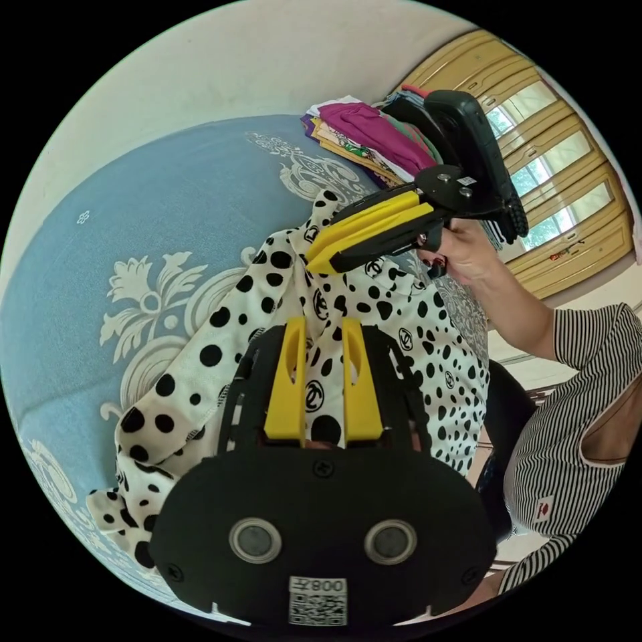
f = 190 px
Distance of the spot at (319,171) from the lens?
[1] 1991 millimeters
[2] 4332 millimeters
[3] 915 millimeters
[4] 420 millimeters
[4]

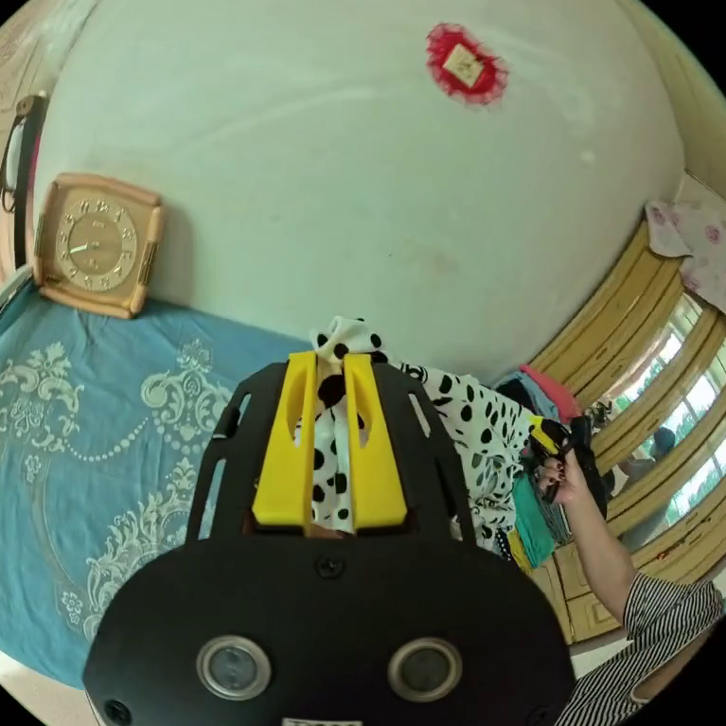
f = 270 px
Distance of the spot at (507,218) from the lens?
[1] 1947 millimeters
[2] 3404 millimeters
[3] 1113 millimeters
[3]

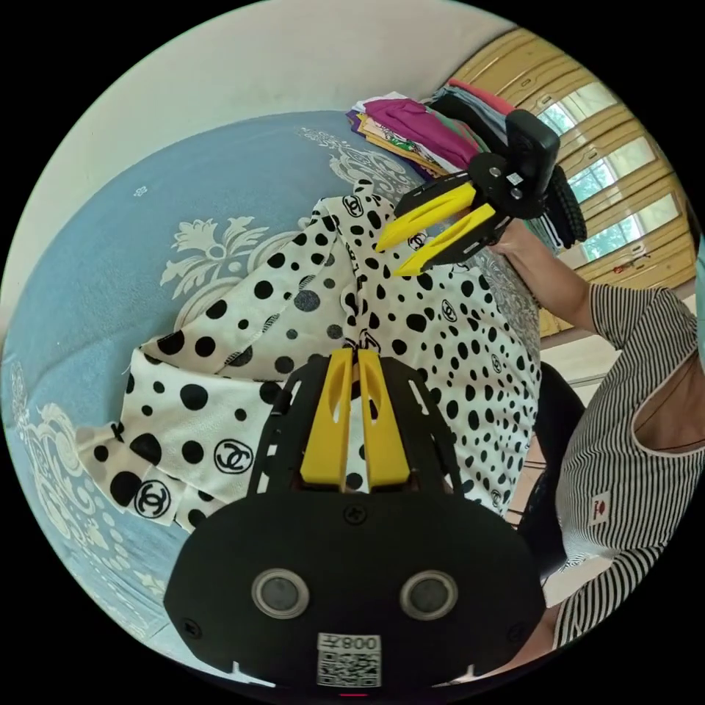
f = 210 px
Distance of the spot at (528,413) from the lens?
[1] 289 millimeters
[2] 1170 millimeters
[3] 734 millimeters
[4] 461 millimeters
[4]

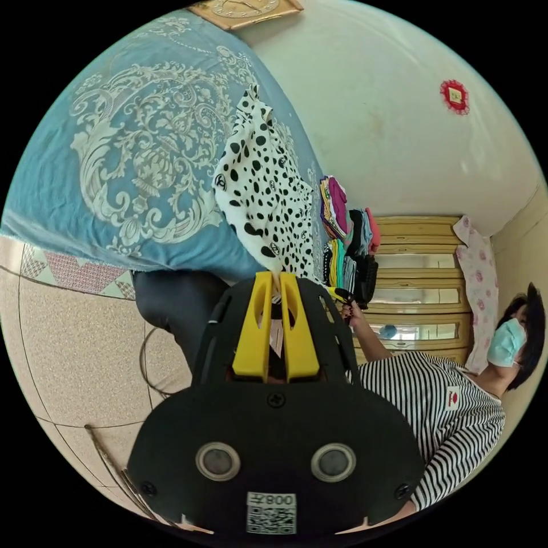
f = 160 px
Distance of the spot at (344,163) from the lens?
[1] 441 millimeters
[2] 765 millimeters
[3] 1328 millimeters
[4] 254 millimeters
[3]

